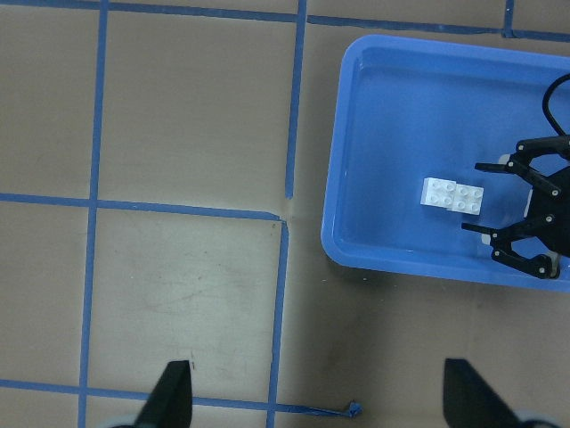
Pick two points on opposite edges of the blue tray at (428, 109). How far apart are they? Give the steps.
True span ≈ 26.5 cm
Edge pixels: (443, 278), (470, 46)
Apparent span = √((470 - 443)² + (278 - 46)²) = 234 px
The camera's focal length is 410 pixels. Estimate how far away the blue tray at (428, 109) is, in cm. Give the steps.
Distance = focal length · true span / apparent span = 410 · 26.5 / 234 = 46.4 cm
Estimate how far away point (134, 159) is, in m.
0.51
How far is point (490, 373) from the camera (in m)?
0.51
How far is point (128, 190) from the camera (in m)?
0.52
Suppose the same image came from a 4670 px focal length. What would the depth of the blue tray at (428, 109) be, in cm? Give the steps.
Distance = focal length · true span / apparent span = 4670 · 26.5 / 234 = 528.9 cm
